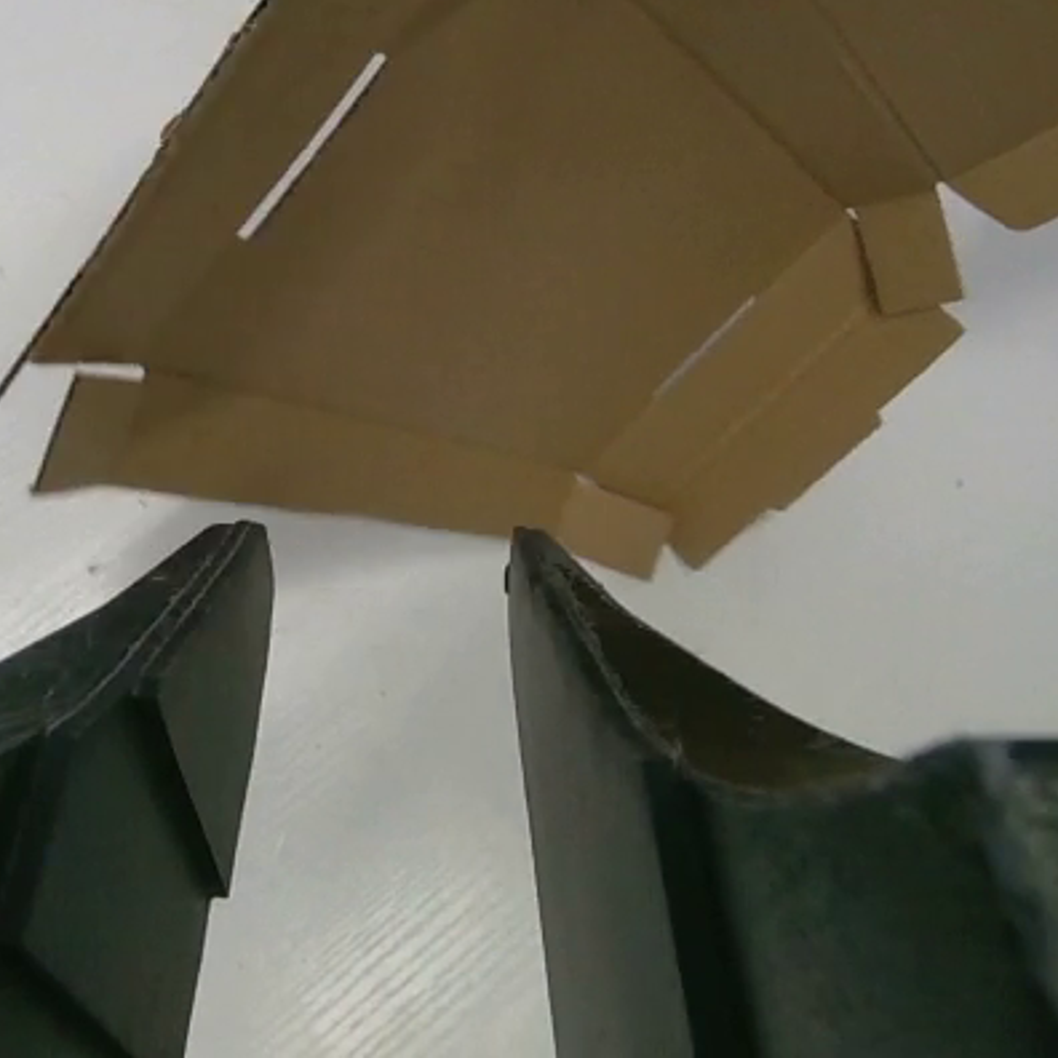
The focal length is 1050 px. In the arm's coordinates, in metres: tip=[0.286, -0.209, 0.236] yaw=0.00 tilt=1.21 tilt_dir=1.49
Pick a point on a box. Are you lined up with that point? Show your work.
Box: pixel (541, 223)
Going straight down, the gripper lands at: (283, 671)
Error right in the image ≈ 0.055 m
Error up in the image ≈ 0.107 m
Image right, in the arm's axes = (cos(yaw), sin(yaw)) = (cos(0.00), sin(0.00)) = (1.000, 0.000)
Image up, in the arm's axes = (-sin(yaw), cos(yaw)) = (0.000, 1.000)
Move = error right × image right + error up × image up = 0.055 × (1.000, 0.000) + 0.107 × (0.000, 1.000) = (0.055, 0.107) m
Target = tip + move = (0.286, -0.209) + (0.055, 0.107) = (0.341, -0.102) m
Distance to move = √(0.055² + 0.107²) = 0.120 m
Lined up (within 0.02 m)? 0.120 ≥ 0.02, so no
